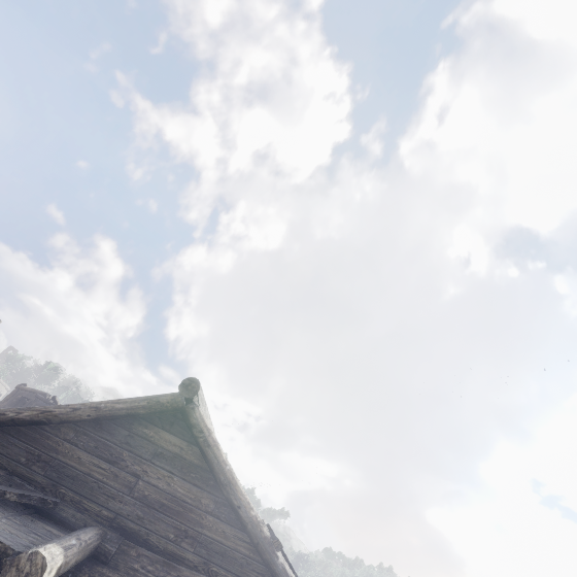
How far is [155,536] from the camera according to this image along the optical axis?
18.5 feet

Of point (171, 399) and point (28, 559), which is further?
point (171, 399)

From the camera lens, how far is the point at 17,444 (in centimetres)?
604

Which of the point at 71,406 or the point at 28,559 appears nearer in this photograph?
the point at 28,559

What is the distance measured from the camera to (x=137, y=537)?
5584mm

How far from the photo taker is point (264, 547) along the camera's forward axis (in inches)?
226

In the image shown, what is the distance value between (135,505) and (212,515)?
4.56ft

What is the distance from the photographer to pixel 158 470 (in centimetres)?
620

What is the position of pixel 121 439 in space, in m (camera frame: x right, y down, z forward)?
(-3.25, 3.00, 6.38)

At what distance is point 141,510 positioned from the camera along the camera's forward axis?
19.0 ft

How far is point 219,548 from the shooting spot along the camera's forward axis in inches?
224

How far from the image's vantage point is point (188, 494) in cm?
607

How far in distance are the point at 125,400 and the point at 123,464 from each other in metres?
1.17

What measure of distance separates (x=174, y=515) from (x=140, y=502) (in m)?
0.66

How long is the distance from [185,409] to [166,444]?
73 cm

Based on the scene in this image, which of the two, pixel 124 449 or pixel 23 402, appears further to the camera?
pixel 23 402

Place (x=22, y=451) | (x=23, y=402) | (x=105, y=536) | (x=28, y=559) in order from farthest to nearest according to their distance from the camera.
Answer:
(x=23, y=402)
(x=22, y=451)
(x=105, y=536)
(x=28, y=559)

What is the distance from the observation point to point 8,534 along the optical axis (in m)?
4.02

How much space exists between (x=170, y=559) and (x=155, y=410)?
8.40ft

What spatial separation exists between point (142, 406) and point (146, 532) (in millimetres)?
2171

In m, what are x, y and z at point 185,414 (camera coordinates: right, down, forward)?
(-2.10, 2.65, 6.72)

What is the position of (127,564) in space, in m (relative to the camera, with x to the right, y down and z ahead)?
(-2.65, 4.58, 5.28)

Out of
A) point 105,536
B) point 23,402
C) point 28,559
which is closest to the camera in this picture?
point 28,559
